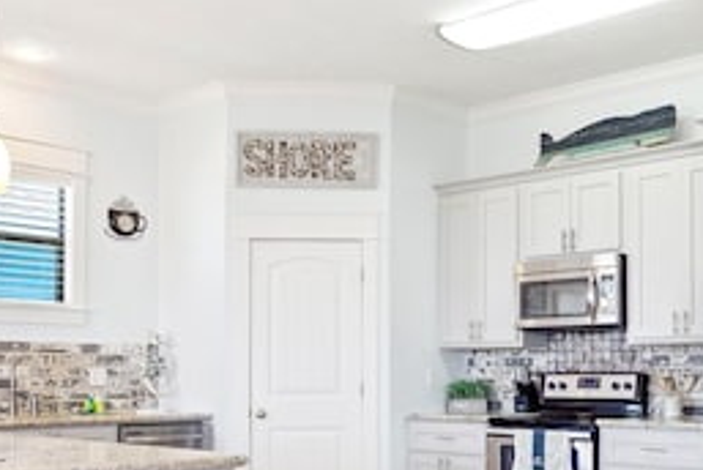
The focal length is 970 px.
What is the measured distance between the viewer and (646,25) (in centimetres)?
498

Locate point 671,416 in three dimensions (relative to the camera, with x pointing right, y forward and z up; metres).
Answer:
(1.75, 5.10, -0.99)

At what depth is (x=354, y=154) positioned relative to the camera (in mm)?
6191

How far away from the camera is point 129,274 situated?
636cm

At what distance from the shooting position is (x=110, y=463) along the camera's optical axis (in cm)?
268

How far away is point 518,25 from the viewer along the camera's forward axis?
16.1 ft

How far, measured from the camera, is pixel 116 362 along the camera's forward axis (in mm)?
6195

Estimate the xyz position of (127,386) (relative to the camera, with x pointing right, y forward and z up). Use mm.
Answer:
(-1387, 6211, -965)

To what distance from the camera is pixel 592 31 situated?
5108 millimetres

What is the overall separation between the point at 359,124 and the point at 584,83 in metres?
1.40

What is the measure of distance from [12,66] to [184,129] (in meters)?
1.05

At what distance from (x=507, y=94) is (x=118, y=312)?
281 centimetres

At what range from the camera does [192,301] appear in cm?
625

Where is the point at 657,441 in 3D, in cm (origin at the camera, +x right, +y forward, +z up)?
(158, 477, -106)

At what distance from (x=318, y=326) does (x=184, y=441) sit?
105cm

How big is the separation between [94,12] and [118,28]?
24 centimetres

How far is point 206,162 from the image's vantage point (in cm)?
631

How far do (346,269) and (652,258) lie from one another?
1883 mm

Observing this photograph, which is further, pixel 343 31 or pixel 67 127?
pixel 67 127

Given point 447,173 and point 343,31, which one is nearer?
point 343,31
